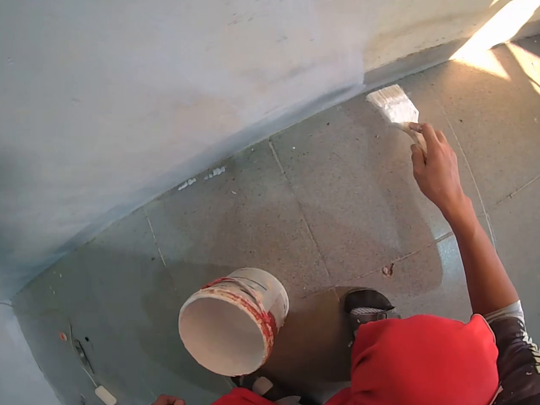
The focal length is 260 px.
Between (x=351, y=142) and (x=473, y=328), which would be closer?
(x=473, y=328)

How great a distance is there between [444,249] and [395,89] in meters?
0.356

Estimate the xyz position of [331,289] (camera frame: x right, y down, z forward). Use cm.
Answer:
(13.4, 19.5, 55.1)

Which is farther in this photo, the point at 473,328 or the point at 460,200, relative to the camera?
the point at 460,200

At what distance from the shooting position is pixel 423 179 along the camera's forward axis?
360 mm

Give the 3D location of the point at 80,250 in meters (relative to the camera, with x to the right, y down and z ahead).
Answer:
(-0.696, 0.182, 0.765)

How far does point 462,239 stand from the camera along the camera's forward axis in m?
0.321

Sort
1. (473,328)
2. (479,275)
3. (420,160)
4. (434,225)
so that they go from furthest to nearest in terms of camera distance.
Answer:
(434,225)
(420,160)
(479,275)
(473,328)

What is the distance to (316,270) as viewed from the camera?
0.558m

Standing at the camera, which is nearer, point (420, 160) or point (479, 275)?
point (479, 275)

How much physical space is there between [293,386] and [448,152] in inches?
24.42

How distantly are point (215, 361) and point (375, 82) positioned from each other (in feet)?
2.176

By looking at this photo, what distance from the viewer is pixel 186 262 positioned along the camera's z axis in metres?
0.640

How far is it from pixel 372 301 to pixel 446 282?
18.2 centimetres

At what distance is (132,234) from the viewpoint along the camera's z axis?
2.237 feet

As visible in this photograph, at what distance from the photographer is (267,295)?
19.11 inches

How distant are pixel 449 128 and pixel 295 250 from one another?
0.447m

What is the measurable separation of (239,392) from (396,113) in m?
0.698

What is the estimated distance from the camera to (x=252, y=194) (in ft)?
1.933

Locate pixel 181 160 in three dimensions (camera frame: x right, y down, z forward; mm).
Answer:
(-183, -84, 514)

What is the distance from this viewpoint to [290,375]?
0.545m

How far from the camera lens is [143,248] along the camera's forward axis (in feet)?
2.210

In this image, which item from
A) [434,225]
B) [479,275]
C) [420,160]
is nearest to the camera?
[479,275]
